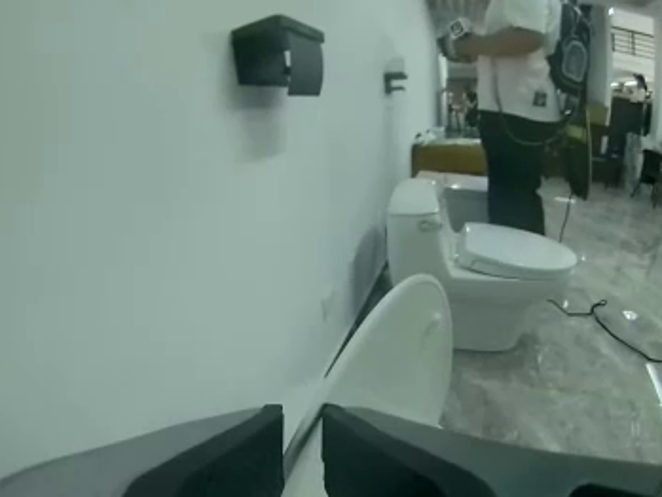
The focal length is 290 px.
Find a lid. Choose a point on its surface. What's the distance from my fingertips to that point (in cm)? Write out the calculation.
Where the fingertips would meet: pixel (315, 398), depth ≈ 11.0 cm
Lid: pixel (414, 196), depth ≈ 92.9 cm
Forward = object depth - fingertip depth = 92.9 - 11.0 = 81.9 cm
Right of the fingertips ≈ 39.6 cm
Down from the fingertips ≈ -29.3 cm
Straight-line distance = sqrt(forward^2 + right^2 + down^2) = sqrt(81.9^2 + 39.6^2 + (-29.3)^2) = 95.6 cm
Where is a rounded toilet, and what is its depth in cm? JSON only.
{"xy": [496, 274], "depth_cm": 85.7}
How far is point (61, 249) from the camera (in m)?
0.263
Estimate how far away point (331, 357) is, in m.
1.056
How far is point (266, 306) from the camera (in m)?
0.632
